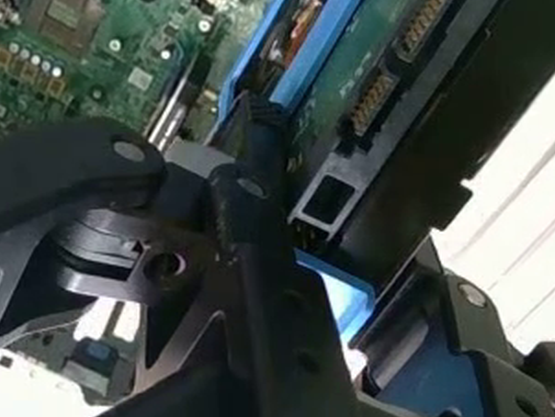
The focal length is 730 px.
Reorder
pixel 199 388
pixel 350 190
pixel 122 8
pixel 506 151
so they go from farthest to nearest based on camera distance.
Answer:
pixel 506 151 → pixel 122 8 → pixel 350 190 → pixel 199 388

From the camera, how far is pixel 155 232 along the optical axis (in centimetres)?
10.6

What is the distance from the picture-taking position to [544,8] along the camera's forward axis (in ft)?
0.350

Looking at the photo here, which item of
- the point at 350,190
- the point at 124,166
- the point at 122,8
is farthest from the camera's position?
the point at 122,8

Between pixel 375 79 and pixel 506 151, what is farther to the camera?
pixel 506 151

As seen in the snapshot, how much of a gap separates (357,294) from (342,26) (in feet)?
0.162

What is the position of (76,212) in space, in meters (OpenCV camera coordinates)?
(-0.027, 0.000, 0.098)

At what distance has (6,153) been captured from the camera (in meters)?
0.094

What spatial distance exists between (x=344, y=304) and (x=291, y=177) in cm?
2.4

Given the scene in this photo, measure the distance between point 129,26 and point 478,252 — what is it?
28.8cm

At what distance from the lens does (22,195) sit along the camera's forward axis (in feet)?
0.293

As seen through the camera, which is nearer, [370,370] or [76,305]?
[76,305]

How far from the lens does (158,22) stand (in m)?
0.438

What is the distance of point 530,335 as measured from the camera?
0.562 meters

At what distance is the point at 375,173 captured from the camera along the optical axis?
121 mm

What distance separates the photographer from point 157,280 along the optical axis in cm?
10.9

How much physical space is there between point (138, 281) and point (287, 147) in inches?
1.70

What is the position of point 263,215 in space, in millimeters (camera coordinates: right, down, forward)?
(-2, 1, 107)

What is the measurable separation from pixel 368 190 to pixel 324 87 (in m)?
0.024

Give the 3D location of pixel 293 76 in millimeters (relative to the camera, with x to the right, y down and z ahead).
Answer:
(3, -27, 148)

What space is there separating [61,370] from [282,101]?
0.285 meters

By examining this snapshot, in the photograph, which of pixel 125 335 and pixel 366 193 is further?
pixel 125 335

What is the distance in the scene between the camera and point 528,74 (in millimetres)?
112
